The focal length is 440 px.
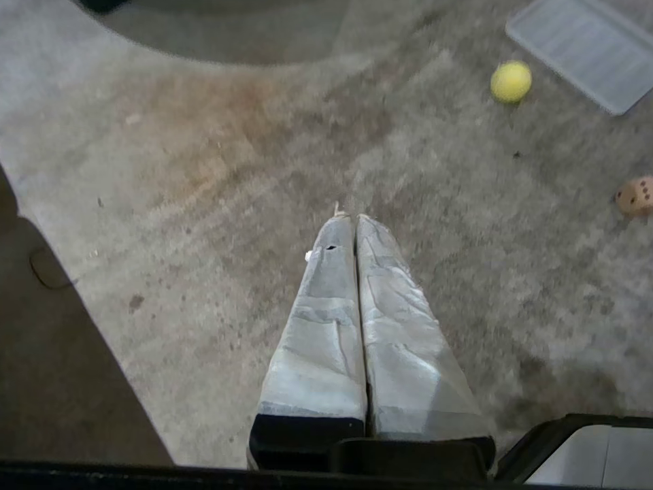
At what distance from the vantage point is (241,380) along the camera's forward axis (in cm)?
63.4

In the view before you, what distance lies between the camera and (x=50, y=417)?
61.4 centimetres

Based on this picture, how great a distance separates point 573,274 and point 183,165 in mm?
659

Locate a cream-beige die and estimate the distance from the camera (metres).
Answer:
[641,196], 0.690 metres

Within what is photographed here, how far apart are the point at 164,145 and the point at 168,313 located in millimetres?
300

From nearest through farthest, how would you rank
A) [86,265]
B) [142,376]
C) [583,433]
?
[583,433]
[142,376]
[86,265]

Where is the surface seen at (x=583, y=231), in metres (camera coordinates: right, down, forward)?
(0.410, -0.021, 0.717)

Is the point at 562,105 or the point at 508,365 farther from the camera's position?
the point at 562,105

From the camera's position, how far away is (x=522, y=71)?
29.69 inches

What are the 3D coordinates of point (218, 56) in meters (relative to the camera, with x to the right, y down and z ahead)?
(-0.207, -0.359, 0.833)

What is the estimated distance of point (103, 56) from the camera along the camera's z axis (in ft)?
2.732

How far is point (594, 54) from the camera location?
832 mm

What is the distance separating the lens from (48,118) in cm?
78.5

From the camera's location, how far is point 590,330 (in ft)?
2.182

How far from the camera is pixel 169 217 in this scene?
719 millimetres

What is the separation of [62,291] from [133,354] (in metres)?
0.162

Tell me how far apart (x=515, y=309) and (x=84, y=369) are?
2.147 ft

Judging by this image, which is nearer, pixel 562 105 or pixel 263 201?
pixel 263 201
